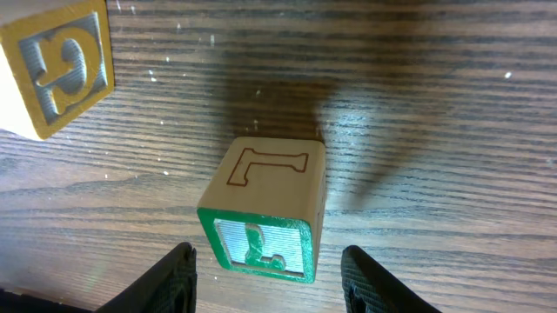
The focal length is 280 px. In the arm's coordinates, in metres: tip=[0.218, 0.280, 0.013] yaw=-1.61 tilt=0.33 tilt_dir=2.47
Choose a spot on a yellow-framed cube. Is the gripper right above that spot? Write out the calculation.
Yellow-framed cube: at (57, 69)
Where the gripper would land: (286, 210)
Gap right in the image ≈ -0.053 m
Gap up in the image ≈ 0.060 m
Image right, in the arm's axes = (cos(yaw), sin(yaw)) = (cos(-1.61), sin(-1.61)) = (-0.039, -0.999)
Image up, in the arm's axes = (-sin(yaw), cos(yaw)) = (0.999, -0.039)
Move = gap right × image right + gap up × image up = -0.053 × (-0.039, -0.999) + 0.060 × (0.999, -0.039) = (0.062, 0.051) m
New position = tip + move = (0.218, 0.280) + (0.062, 0.051) = (0.280, 0.331) m
Distance to move = √(0.062² + 0.051²) = 0.080 m
Lined up (within 0.02 m)? 0.080 ≥ 0.02, so no
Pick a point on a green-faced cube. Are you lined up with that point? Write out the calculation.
Green-faced cube: at (262, 218)
Where the gripper would land: (286, 210)
Gap right in the image ≈ -0.002 m
Gap up in the image ≈ 0.030 m, after correcting for the viewing angle (in raw pixels, the point is below the landing spot)
Image right, in the arm's axes = (cos(yaw), sin(yaw)) = (cos(-1.61), sin(-1.61)) = (-0.039, -0.999)
Image up, in the arm's axes = (-sin(yaw), cos(yaw)) = (0.999, -0.039)
Move = gap right × image right + gap up × image up = -0.002 × (-0.039, -0.999) + 0.030 × (0.999, -0.039) = (0.030, 0.001) m
New position = tip + move = (0.218, 0.280) + (0.030, 0.001) = (0.248, 0.281) m
Distance to move = √(0.030² + 0.001²) = 0.030 m
Lined up (within 0.02 m)? 0.030 ≥ 0.02, so no
